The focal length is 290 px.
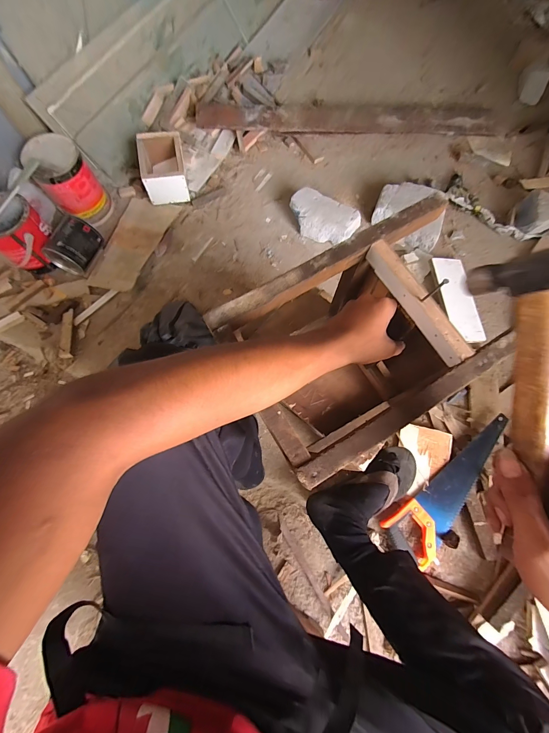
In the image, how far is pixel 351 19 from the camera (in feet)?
4.094

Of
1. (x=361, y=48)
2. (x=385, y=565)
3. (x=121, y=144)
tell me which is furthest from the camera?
(x=361, y=48)

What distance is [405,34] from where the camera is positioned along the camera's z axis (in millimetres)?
1219

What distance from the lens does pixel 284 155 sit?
1.033m

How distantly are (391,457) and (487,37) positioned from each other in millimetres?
1717

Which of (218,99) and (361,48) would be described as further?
(361,48)

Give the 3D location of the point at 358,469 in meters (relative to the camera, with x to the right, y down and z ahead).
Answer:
(0.149, 0.182, 0.523)

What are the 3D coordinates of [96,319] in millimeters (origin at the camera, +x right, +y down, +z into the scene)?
(-510, -134, 845)

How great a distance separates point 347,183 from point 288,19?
0.940 meters

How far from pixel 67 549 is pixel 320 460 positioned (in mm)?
200

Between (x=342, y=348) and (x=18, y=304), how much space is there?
0.989m

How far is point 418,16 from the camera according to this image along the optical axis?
1246 millimetres

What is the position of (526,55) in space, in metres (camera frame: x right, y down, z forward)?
(0.961, -1.186, 1.125)

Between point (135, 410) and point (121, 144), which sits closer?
point (135, 410)

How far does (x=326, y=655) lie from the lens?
14.47 inches

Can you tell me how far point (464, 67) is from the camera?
116.0 cm

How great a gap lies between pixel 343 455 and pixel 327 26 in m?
1.812

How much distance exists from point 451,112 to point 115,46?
3.859ft

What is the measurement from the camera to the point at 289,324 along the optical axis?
60.4 centimetres

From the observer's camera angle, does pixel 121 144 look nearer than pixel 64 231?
No

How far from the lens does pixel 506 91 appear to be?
111.2cm

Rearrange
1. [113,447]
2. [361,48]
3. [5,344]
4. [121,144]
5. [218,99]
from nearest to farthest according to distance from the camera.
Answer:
[113,447] < [5,344] < [121,144] < [218,99] < [361,48]

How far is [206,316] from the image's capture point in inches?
12.77
